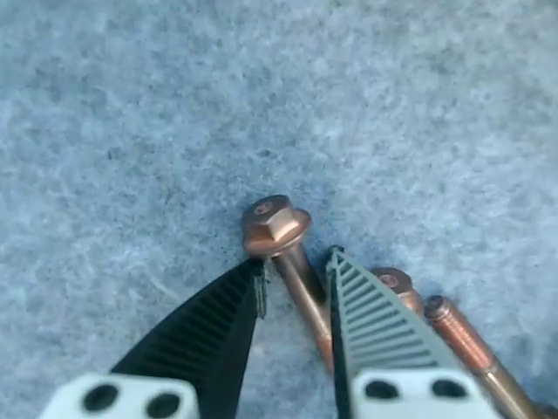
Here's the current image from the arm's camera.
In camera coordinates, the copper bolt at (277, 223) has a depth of 10.6 centimetres.
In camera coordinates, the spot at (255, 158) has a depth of 11.1 centimetres.
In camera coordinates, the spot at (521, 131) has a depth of 11.0 centimetres.
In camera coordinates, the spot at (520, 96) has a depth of 10.6 centimetres.
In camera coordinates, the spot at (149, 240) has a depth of 11.8 centimetres.
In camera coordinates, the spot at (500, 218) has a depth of 11.8 centimetres.
